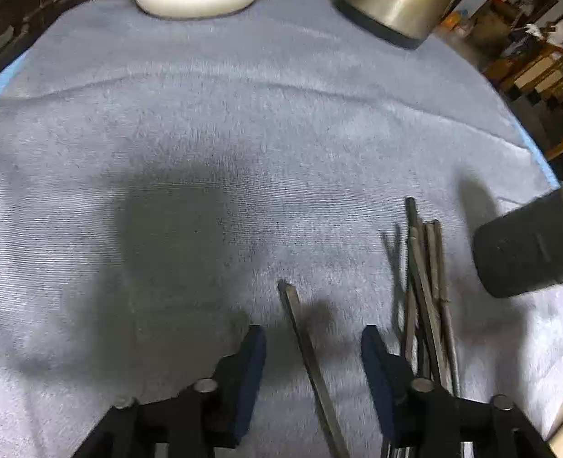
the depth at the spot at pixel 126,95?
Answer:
The spot at pixel 126,95 sits about 17.8 cm away.
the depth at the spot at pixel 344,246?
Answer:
The spot at pixel 344,246 sits about 17.6 cm away.
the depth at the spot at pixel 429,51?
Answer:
The spot at pixel 429,51 sits about 38.1 cm away.
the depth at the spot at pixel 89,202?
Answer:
The spot at pixel 89,202 sits about 14.3 cm away.
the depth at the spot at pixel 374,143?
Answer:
The spot at pixel 374,143 sits about 22.2 cm away.
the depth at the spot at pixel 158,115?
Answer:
The spot at pixel 158,115 sits about 17.8 cm away.
